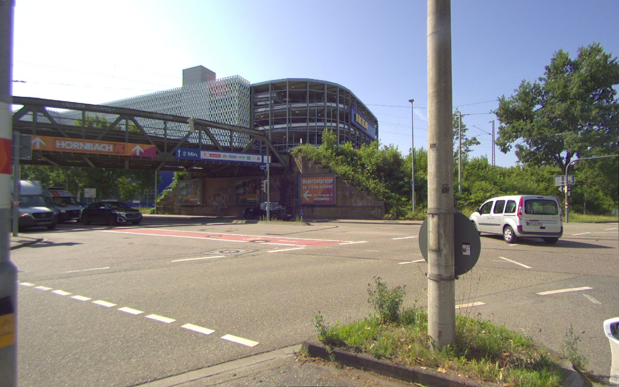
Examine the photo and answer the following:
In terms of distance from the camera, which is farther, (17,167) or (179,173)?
(179,173)

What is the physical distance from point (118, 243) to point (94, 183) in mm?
50901

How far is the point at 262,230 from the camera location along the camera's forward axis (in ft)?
59.1

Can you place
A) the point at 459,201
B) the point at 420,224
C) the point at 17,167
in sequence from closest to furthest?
the point at 17,167 < the point at 420,224 < the point at 459,201

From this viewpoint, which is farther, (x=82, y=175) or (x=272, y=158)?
(x=82, y=175)

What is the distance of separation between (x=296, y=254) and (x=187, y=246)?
4.80 meters

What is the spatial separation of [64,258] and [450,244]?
36.6 feet

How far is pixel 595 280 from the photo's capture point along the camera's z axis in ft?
20.7

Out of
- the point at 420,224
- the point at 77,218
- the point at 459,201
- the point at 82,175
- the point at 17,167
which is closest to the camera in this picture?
the point at 17,167

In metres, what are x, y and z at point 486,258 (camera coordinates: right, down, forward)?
(4.76, 1.64, 8.64)

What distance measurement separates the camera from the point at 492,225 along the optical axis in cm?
1311

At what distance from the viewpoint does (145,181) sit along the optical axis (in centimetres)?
5322

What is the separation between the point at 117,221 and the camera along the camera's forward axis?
21.5 meters

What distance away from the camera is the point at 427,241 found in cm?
282

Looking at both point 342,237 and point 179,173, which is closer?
point 342,237

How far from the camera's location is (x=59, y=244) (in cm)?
1272

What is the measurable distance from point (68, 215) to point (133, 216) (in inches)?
295

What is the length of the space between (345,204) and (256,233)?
14556mm

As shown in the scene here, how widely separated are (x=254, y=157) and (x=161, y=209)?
16.6 meters

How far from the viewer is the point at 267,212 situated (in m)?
24.2

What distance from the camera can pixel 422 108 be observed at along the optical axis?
277cm

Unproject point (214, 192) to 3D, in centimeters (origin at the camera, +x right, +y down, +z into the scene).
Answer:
(-1124, -40, 3647)

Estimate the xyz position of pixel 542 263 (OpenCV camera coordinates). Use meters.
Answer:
(5.77, 1.63, 7.95)
